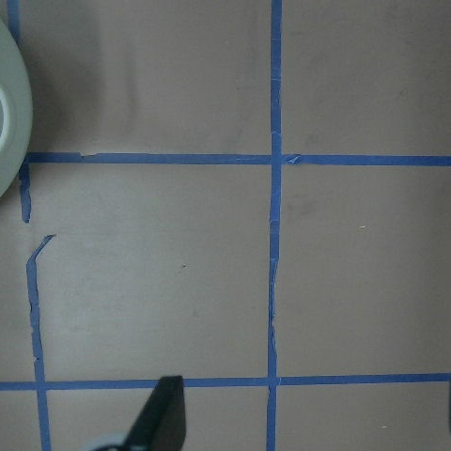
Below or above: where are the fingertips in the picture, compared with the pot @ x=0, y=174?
The fingertips appear below the pot @ x=0, y=174 in the picture.
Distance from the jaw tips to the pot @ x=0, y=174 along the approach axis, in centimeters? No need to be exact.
It's 22 cm.
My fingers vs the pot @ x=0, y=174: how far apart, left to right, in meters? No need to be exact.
0.26 m left, roughly.
